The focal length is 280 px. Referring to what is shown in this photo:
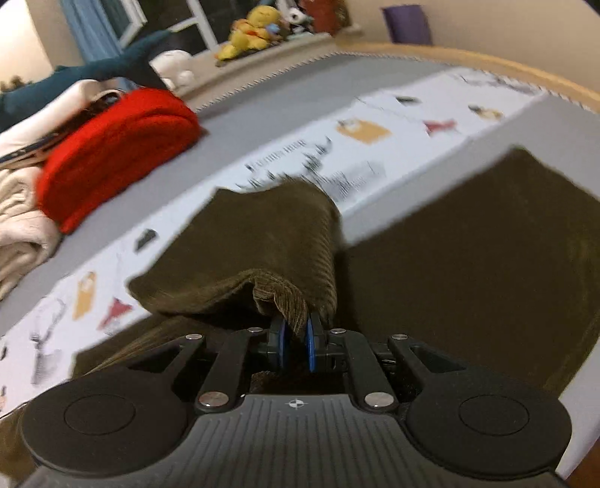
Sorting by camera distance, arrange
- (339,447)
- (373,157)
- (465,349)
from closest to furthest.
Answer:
(339,447), (465,349), (373,157)

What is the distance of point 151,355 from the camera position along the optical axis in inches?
2.96

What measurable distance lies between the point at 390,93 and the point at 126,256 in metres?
0.688

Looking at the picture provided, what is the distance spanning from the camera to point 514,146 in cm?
32.2

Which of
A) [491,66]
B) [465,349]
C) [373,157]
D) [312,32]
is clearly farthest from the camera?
[312,32]

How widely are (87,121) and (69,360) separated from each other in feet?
2.429

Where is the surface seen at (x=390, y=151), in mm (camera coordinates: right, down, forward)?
(146, -158, 407)

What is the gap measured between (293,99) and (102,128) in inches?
22.50

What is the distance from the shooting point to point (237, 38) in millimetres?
1177

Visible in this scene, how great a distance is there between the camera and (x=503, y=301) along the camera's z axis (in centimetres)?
18.9

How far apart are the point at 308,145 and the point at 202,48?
186.5cm

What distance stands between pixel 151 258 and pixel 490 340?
0.467 meters

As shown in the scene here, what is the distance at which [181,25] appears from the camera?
1.424 m

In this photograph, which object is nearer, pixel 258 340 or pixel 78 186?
pixel 258 340

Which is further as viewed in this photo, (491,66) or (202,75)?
(202,75)

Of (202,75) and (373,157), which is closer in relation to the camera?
(373,157)

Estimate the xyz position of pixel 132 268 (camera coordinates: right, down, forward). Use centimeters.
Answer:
(-28.3, 2.9, 42.2)

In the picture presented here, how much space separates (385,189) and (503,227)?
0.530 feet

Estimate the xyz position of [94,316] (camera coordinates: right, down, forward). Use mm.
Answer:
(-338, 108, 371)

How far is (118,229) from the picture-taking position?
1.838ft

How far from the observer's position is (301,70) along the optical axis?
1.098 meters

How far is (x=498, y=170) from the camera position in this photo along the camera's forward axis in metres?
0.290

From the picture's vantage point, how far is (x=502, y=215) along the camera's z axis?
24.5 cm
